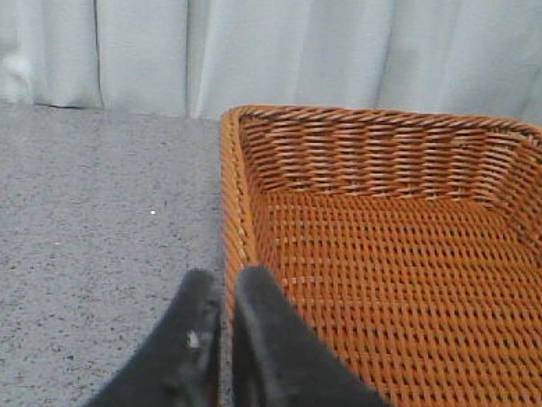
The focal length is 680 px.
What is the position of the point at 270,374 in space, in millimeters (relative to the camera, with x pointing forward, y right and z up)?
(79, 0, -19)

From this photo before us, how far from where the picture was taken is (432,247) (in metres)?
0.446

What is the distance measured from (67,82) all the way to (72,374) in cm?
35.6

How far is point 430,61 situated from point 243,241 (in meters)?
0.389

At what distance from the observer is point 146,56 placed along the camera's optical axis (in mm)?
600

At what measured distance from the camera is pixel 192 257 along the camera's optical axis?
0.424m

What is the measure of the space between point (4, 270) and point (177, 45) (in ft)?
0.930

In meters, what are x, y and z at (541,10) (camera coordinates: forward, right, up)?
(0.593, 0.229, 0.165)

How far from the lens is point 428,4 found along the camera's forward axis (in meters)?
0.623

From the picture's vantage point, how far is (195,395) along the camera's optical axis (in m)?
0.073

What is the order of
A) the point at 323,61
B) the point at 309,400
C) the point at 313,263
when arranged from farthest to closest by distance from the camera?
the point at 323,61 → the point at 313,263 → the point at 309,400

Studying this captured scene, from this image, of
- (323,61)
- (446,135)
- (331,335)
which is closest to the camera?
(331,335)

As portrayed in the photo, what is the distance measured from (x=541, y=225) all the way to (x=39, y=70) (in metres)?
0.429

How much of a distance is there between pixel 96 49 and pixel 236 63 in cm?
12.7

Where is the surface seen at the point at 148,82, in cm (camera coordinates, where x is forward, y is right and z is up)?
(61.6, -11.3, 11.1)

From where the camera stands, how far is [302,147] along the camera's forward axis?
494mm

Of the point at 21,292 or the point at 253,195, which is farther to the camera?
the point at 253,195

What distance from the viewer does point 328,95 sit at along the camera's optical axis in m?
0.638

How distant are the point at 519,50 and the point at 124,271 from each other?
1.332ft

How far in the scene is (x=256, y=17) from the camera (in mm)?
594

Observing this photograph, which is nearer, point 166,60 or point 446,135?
point 446,135

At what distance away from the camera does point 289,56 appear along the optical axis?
24.13 inches

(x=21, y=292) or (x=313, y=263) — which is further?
(x=313, y=263)
